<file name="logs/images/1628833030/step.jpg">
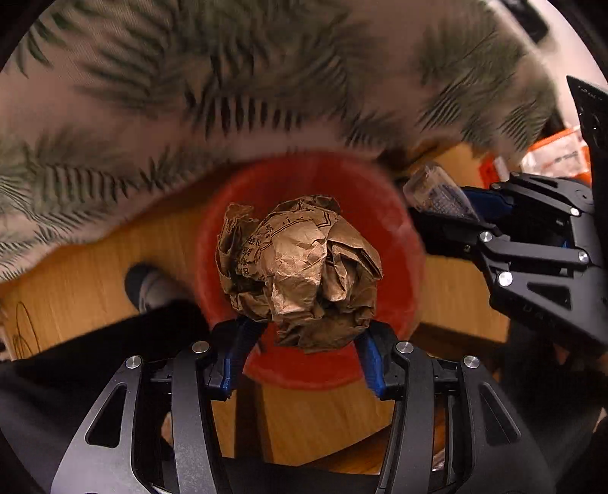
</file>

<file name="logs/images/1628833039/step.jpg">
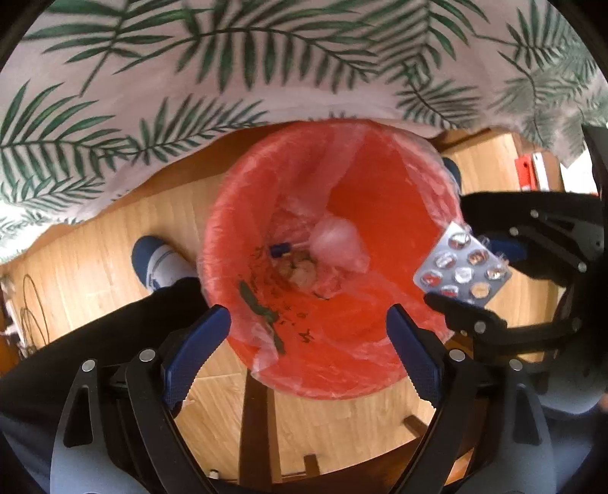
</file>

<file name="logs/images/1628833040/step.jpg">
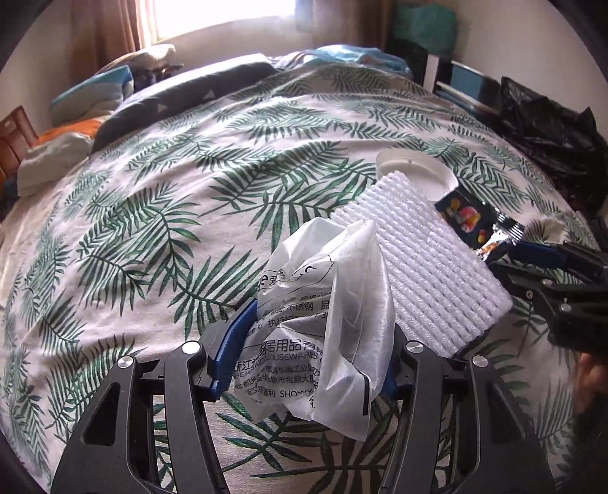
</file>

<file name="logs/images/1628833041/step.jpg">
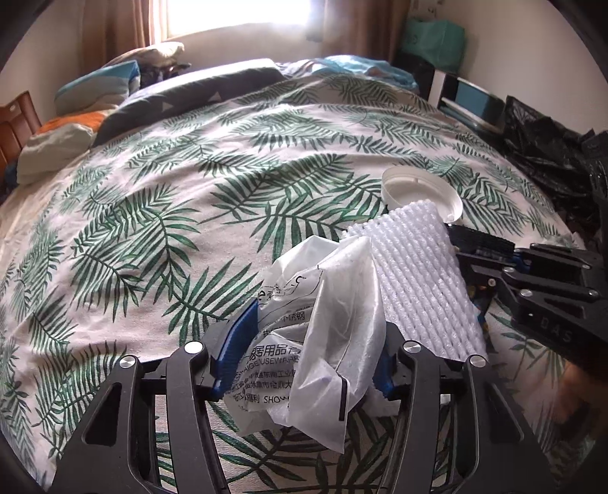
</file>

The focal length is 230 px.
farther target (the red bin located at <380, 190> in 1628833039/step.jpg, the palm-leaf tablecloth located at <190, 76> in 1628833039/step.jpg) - The red bin.
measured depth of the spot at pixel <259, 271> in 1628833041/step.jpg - 0.165 m.
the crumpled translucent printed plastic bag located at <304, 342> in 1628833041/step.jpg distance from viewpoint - 0.076 m.
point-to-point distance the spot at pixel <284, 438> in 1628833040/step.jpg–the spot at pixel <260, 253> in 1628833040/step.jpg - 0.128 m.
